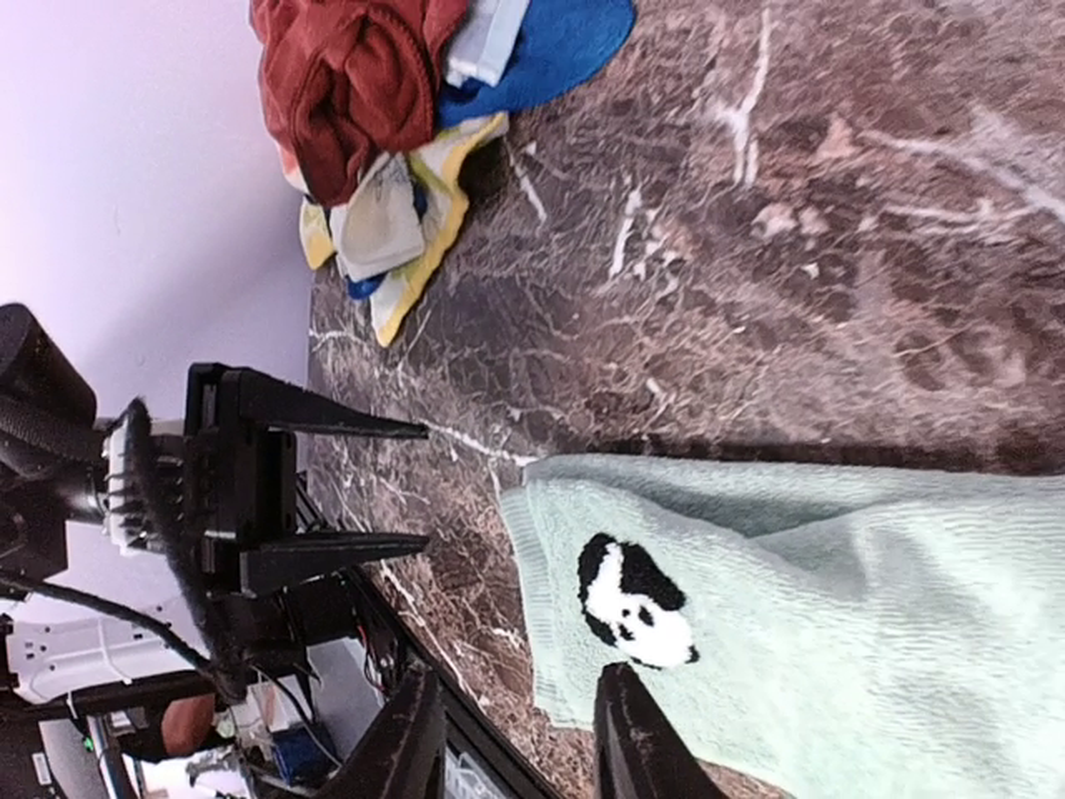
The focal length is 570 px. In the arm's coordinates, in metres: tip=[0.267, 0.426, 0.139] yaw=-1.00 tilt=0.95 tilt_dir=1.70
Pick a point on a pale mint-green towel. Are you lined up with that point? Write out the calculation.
Pale mint-green towel: pixel (852, 628)
Going straight down, the gripper lands at: (765, 563)
Error right in the image ≈ 0.031 m
Error up in the image ≈ -0.011 m
Image right, in the arm's axes = (cos(yaw), sin(yaw)) = (cos(-1.00), sin(-1.00)) = (0.540, -0.841)
Image up, in the arm's axes = (-sin(yaw), cos(yaw)) = (0.841, 0.540)
Move = error right · image right + error up · image up = 0.031 · (0.540, -0.841) + (-0.011) · (0.841, 0.540) = (0.007, -0.032) m
Target = tip + move = (0.267, 0.426) + (0.007, -0.032) = (0.274, 0.394) m
Length of the move = √(0.007² + (-0.032)²) = 0.033 m
Lined up (within 0.02 m)? 0.033 ≥ 0.02, so no
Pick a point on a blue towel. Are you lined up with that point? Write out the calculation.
Blue towel: pixel (568, 40)
Going straight down, the gripper lands at: (765, 563)
Error right in the image ≈ -0.109 m
Error up in the image ≈ 0.209 m
Image right, in the arm's axes = (cos(yaw), sin(yaw)) = (cos(-1.00), sin(-1.00)) = (0.540, -0.841)
Image up, in the arm's axes = (-sin(yaw), cos(yaw)) = (0.841, 0.540)
Move = error right · image right + error up · image up = -0.109 · (0.540, -0.841) + 0.209 · (0.841, 0.540) = (0.117, 0.205) m
Target = tip + move = (0.267, 0.426) + (0.117, 0.205) = (0.384, 0.631) m
Length of the move = √(0.117² + 0.205²) = 0.236 m
Lined up (within 0.02 m)? 0.236 ≥ 0.02, so no
